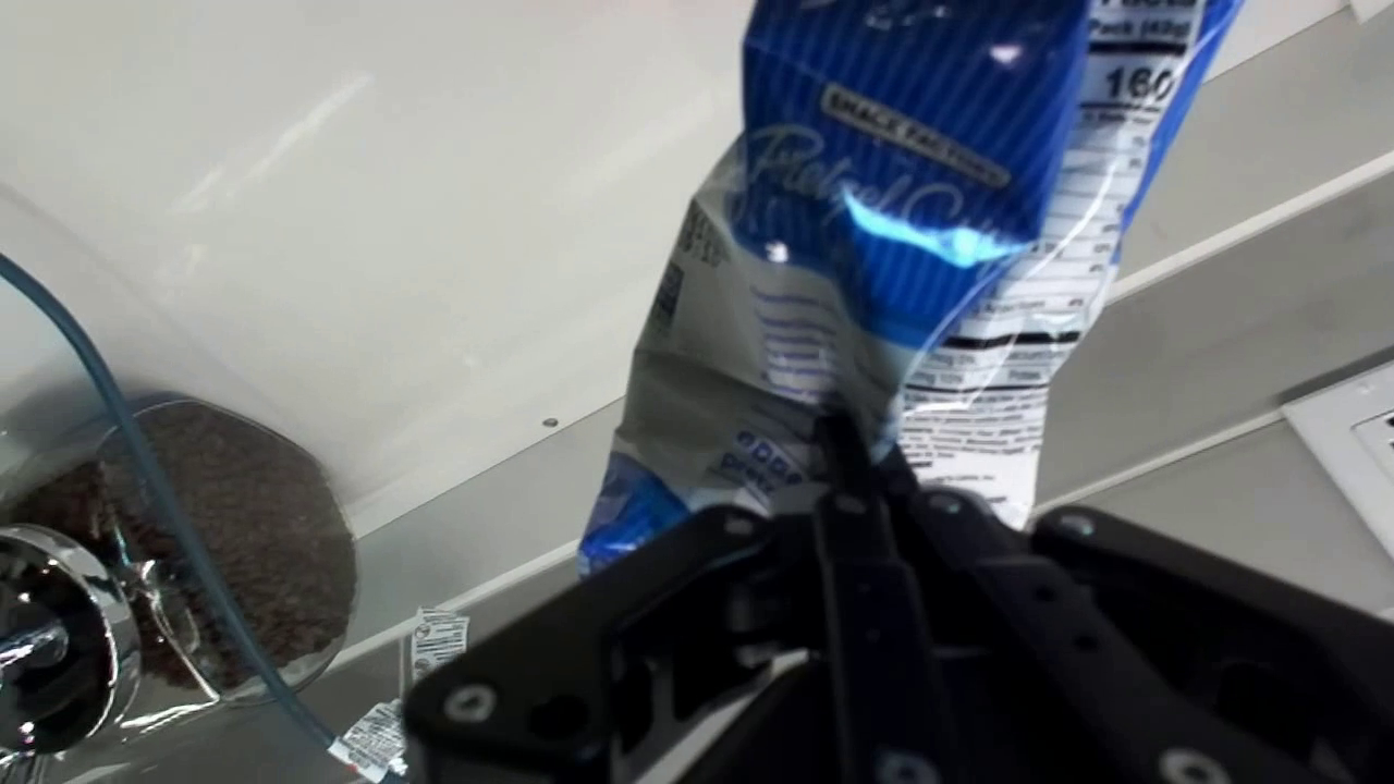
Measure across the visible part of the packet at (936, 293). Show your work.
Real span ≈ 7.1 cm
Edge pixels: (689, 208), (1076, 342)
Apparent span = √((1076 − 689)² + (342 − 208)²) = 410 px
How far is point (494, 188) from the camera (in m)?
0.449
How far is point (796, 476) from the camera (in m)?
0.147
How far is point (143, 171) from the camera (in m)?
0.397
